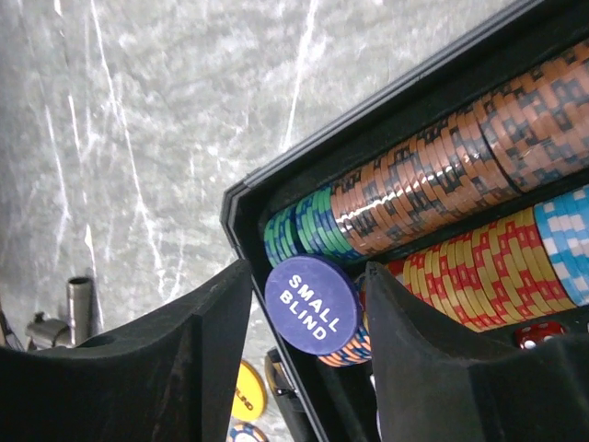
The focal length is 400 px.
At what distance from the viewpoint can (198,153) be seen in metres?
0.276

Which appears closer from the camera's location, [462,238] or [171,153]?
[462,238]

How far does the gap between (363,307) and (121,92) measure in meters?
0.249

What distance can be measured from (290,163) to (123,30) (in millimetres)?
203

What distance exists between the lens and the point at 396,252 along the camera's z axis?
18.0cm

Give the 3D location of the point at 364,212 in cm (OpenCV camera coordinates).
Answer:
(2.9, -0.4, 16.3)

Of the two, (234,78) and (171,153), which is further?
(171,153)

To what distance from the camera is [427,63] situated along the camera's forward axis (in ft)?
0.439

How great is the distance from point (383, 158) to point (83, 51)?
283mm

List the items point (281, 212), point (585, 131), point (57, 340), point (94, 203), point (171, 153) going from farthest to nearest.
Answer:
point (57, 340)
point (94, 203)
point (171, 153)
point (281, 212)
point (585, 131)

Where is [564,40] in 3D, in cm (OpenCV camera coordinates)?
(8.7, -5.8, 12.2)

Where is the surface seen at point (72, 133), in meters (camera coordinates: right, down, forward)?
(-0.190, -0.076, 0.355)

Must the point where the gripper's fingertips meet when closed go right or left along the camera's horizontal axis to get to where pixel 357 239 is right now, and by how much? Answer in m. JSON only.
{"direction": "right", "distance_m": 0.022}

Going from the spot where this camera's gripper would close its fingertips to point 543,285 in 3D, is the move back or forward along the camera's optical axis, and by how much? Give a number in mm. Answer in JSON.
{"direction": "back", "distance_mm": 19}

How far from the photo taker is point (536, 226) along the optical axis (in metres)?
0.133

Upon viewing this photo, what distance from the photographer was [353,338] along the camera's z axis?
7.00 inches

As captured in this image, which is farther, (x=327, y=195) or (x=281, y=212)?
(x=281, y=212)

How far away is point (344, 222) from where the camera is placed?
0.169 meters

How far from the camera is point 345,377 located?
0.197 meters

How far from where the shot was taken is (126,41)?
0.968 feet

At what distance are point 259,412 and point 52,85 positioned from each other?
0.321 m

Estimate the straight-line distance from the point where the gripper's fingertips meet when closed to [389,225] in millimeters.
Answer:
39

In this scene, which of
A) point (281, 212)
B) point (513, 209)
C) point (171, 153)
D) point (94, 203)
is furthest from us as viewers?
point (94, 203)

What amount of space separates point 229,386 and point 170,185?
0.685 ft

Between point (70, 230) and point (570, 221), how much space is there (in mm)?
399

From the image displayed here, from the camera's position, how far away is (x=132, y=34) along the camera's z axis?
0.290 metres

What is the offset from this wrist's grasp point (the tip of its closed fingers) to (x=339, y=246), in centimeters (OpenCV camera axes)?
(1.5, -0.7, 2.5)
